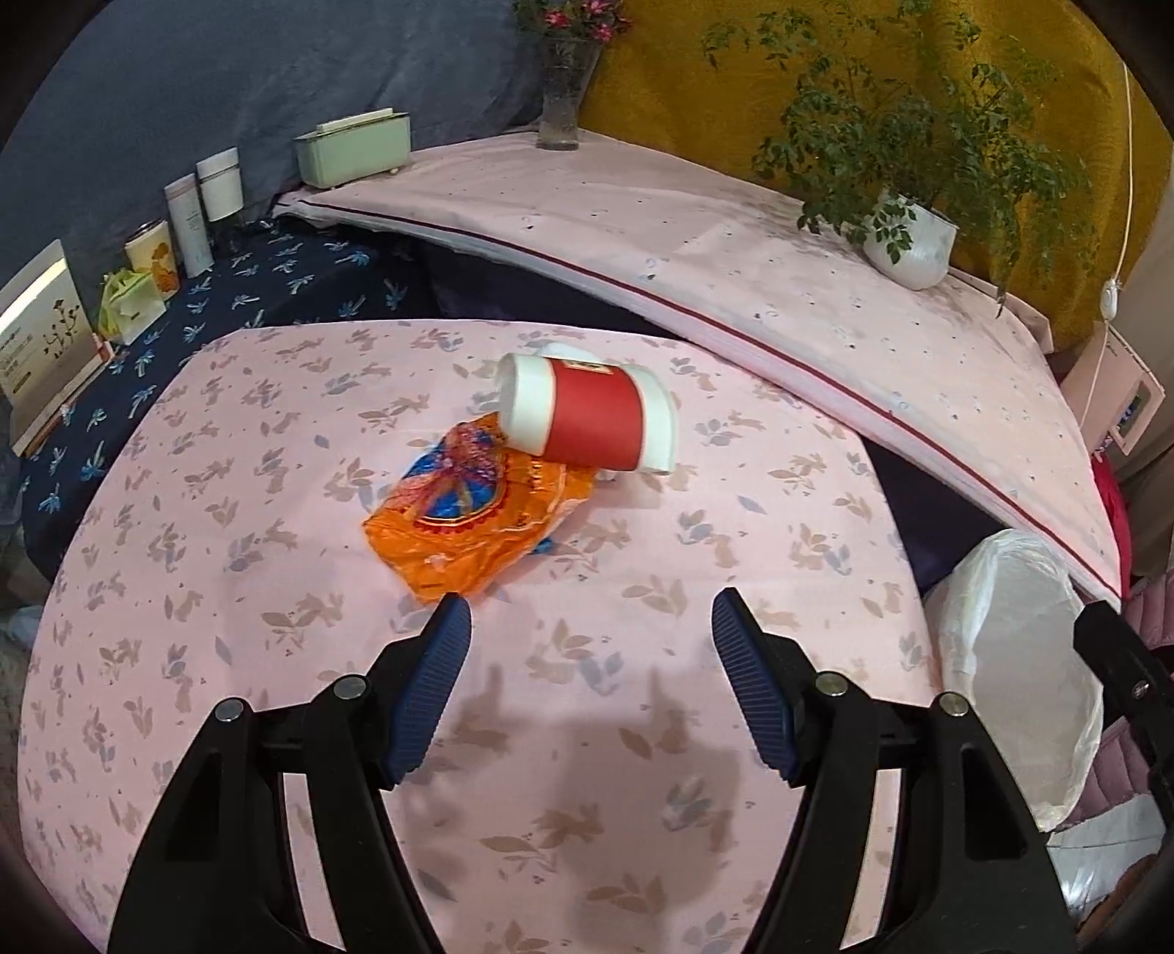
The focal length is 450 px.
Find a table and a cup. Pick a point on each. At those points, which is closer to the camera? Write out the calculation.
Table: pixel (221, 661), depth ≈ 16.8 cm
Cup: pixel (588, 415), depth ≈ 21.6 cm
Depths: 16.8 < 21.6
Closer: table
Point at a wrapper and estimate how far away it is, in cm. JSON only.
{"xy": [470, 514], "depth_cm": 22.7}
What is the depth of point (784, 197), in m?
0.74
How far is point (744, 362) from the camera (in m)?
0.36
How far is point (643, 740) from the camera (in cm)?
17.9
